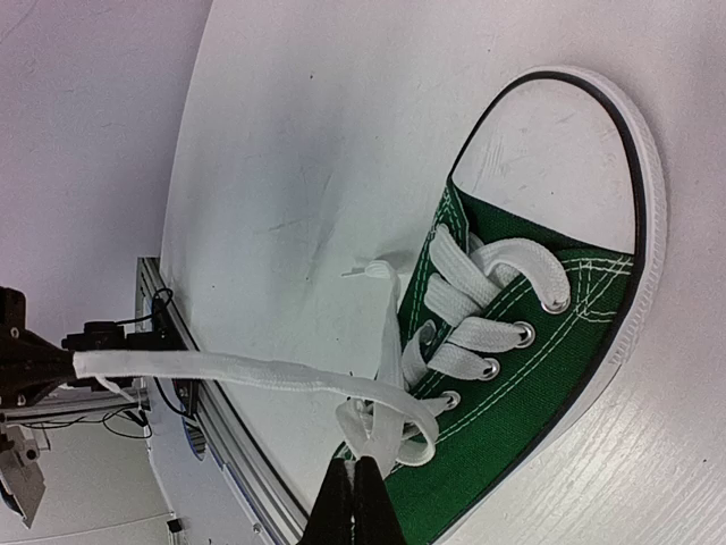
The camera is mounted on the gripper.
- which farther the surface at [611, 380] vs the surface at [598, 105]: The surface at [611, 380].
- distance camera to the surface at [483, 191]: 0.124 metres.
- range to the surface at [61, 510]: 1.127 metres.
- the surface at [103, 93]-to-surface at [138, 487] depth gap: 0.911 metres.
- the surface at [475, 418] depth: 0.134 metres.
